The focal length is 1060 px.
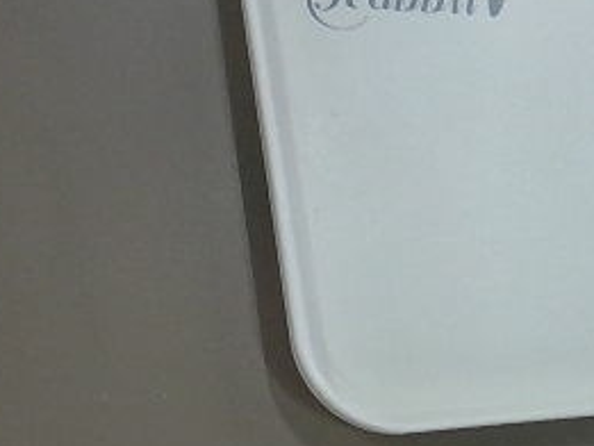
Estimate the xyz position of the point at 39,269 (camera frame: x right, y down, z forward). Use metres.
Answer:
(-0.081, 0.015, 0.335)

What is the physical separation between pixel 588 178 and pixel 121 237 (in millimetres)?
187

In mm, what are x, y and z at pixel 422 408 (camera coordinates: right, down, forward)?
(43, 63, 357)

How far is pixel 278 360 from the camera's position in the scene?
0.349 metres

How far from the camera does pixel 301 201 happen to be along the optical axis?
1.226 ft

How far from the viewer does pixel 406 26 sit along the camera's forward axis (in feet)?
1.374

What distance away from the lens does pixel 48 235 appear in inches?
13.41

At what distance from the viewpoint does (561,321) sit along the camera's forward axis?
1.277 feet

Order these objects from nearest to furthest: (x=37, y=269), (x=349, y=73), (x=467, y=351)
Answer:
(x=37, y=269)
(x=467, y=351)
(x=349, y=73)

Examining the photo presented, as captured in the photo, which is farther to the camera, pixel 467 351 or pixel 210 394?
pixel 467 351

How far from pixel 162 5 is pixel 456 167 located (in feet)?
0.402

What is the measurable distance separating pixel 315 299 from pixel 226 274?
32 mm

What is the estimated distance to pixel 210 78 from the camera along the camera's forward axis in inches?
15.07

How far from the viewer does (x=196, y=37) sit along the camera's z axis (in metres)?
0.388

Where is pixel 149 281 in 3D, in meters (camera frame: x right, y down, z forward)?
(-0.048, 0.019, 0.346)

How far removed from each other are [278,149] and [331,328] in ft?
0.216

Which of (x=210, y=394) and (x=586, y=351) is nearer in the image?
(x=210, y=394)

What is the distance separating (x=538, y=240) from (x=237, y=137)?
0.120 metres

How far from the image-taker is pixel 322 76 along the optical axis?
1.304 feet

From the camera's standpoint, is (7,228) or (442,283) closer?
(7,228)

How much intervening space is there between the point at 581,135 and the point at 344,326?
136mm

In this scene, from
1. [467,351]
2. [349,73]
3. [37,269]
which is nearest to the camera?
[37,269]

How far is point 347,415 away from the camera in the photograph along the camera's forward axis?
0.339 metres
